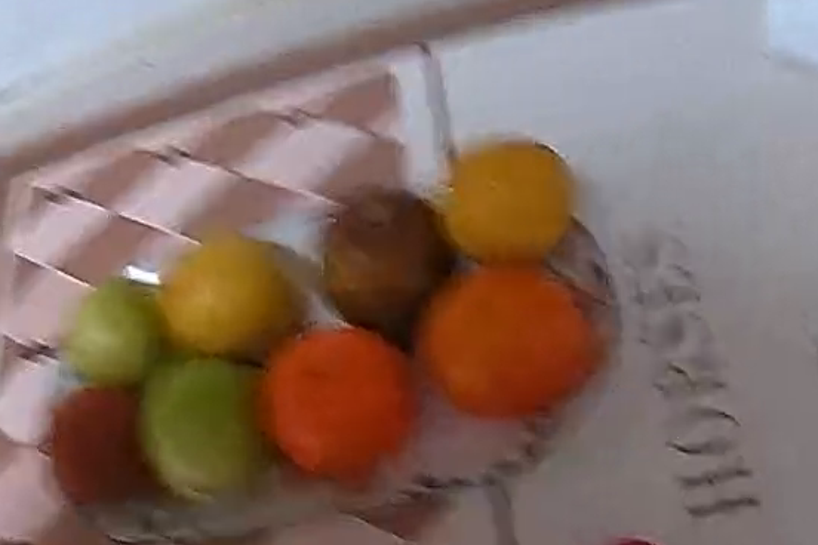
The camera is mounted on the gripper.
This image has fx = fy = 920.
Tearing strips off a print of this image starting at its bottom, which of the yellow citrus fruit at (509, 194) or the big orange at (509, 341) is torn away first?
the big orange
Using top-left origin pixel coordinates, which of the yellow citrus fruit at (509, 194) or the big orange at (509, 341) has the maximum vertical coordinate?
the big orange
